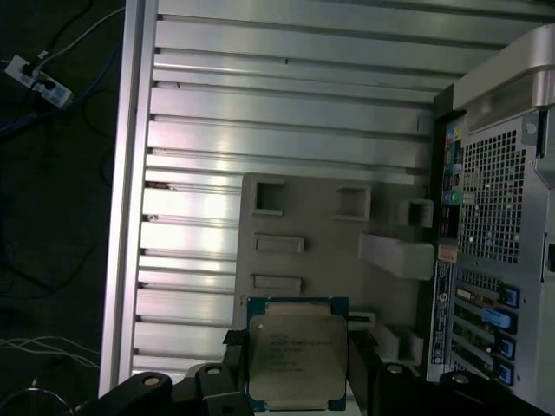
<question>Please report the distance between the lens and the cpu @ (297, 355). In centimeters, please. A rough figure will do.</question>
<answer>14 cm from the camera.</answer>
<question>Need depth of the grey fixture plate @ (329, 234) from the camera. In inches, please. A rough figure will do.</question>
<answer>Roughly 16 in from the viewpoint.</answer>
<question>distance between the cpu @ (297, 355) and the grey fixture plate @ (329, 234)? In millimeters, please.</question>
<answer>Somewhere around 267 mm.</answer>
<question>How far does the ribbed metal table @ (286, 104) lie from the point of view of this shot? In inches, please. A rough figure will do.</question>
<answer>I'd say 16 in.</answer>
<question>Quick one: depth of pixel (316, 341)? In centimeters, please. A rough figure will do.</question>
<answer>It's about 14 cm away.</answer>
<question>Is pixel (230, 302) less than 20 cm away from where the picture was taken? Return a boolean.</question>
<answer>False</answer>
